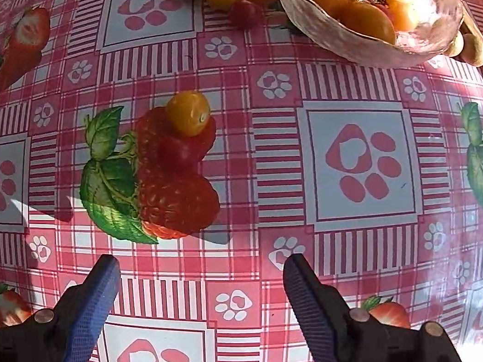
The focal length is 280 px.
Turn the photo upside down with a half-turn. Is the yellow fruit at x=364, y=19 then to the right or left of the yellow tomato at x=188, y=110?
A. left B. right

A

In pixel coordinates with the origin at the top-left and y increasing downward, which has the smaller y value: the yellow fruit at x=364, y=19 or the yellow tomato at x=188, y=110?
A. the yellow fruit B. the yellow tomato

A

Would denying that the yellow fruit at x=364, y=19 is to the left of the yellow tomato at x=188, y=110 be a mistake?
A. yes B. no

B

